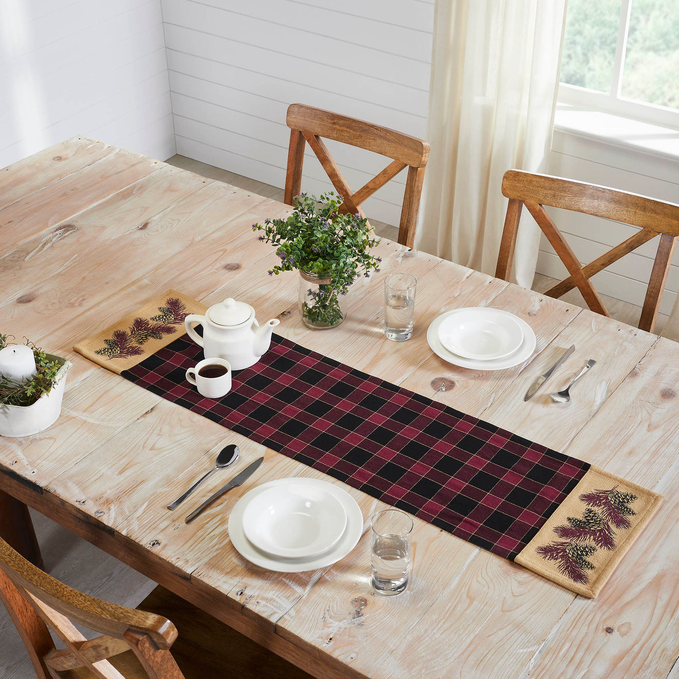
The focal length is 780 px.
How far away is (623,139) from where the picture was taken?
278 centimetres

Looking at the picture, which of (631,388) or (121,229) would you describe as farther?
(121,229)

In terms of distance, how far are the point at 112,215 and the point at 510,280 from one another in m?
1.64

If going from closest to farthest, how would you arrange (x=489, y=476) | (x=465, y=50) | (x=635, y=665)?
(x=635, y=665), (x=489, y=476), (x=465, y=50)

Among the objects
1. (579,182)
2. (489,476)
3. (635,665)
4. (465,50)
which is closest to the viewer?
(635,665)

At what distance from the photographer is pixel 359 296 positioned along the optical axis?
1.78 metres

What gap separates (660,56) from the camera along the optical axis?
280cm

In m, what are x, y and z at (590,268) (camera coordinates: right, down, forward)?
(0.61, -0.17, 1.88)

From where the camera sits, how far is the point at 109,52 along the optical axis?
11.9ft

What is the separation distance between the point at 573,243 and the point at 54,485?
239 centimetres

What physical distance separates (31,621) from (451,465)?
707mm

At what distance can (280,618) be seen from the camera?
1.10 metres

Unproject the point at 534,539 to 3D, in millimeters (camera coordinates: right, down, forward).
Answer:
(304, 312, 1214)

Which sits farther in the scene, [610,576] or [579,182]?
[579,182]

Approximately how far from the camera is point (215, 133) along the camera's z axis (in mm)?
4031

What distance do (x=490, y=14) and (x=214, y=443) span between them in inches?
80.5

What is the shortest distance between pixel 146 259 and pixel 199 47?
2315 millimetres

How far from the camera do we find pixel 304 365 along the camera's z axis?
5.16ft

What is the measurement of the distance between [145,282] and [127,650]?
1007 millimetres

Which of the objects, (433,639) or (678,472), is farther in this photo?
(678,472)

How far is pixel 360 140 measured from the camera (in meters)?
2.17

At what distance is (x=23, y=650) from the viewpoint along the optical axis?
1859 mm

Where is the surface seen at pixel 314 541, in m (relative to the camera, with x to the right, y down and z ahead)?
(-0.04, 0.31, 1.21)
